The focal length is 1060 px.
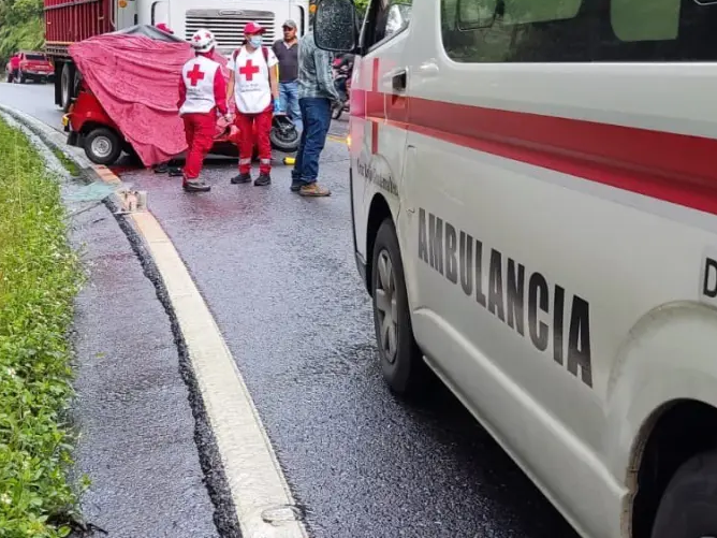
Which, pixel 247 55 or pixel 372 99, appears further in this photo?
pixel 247 55

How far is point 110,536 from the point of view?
323 cm

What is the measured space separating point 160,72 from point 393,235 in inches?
312

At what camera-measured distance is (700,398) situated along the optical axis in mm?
1943

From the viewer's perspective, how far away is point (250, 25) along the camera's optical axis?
11.6 metres

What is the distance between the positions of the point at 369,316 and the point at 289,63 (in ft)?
20.5

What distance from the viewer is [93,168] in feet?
37.3

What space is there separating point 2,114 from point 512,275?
16.5 meters

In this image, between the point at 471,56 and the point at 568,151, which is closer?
the point at 568,151

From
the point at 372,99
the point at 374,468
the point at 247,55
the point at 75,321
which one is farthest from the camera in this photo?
the point at 247,55

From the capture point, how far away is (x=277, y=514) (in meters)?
3.34

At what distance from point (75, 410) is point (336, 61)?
1291 centimetres

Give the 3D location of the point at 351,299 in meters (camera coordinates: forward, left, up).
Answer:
(6.00, 0.04, -0.17)

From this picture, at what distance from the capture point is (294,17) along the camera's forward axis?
13.8 metres

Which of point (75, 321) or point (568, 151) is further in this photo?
point (75, 321)

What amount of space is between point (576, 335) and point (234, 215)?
20.9 feet

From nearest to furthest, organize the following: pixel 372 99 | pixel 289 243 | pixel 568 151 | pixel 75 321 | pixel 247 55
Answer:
pixel 568 151 → pixel 372 99 → pixel 75 321 → pixel 289 243 → pixel 247 55

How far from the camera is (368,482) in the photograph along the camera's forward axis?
3.60 metres

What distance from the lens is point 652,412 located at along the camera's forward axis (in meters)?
2.12

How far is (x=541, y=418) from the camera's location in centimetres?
271

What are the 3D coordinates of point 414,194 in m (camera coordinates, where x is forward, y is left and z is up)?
(3.77, -0.20, 0.26)

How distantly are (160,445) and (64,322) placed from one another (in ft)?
4.87

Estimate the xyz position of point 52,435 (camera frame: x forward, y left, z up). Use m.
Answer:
(3.59, 1.04, -0.56)
